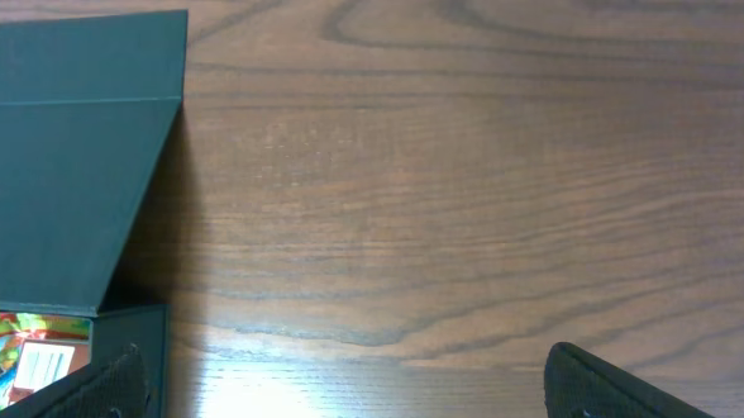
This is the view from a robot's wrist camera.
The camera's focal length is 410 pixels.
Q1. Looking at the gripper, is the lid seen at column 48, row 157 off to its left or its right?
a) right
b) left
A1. b

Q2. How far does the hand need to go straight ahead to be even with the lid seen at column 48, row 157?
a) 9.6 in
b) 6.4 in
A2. a

